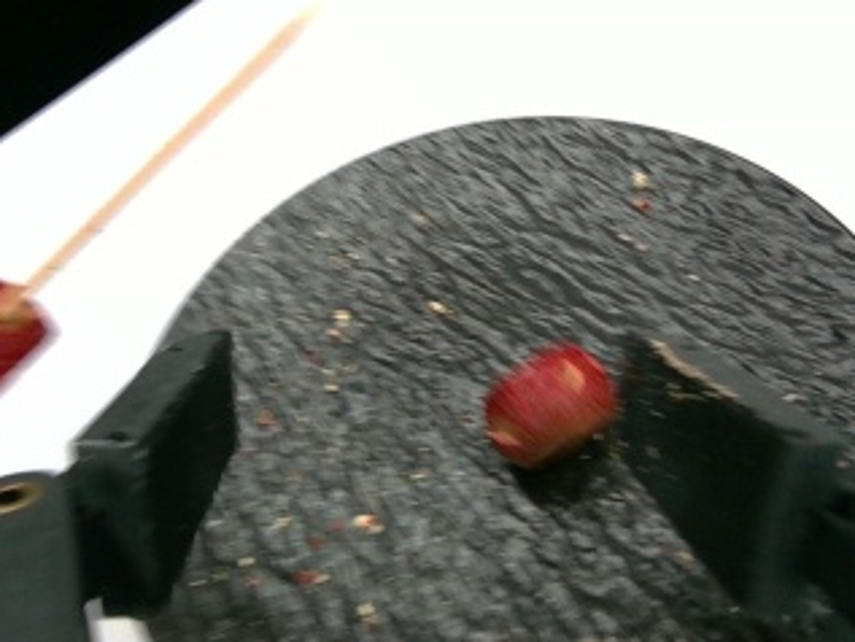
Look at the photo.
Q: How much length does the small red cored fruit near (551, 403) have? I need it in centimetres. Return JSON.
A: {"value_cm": 3.3}
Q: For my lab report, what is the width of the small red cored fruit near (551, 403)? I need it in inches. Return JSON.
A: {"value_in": 0.9}
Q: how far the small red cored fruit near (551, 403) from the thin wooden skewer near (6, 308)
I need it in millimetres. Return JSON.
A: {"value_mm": 117}
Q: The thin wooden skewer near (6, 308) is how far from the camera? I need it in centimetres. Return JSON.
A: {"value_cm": 11.3}
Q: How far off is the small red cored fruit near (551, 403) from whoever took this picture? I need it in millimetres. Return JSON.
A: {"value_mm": 137}
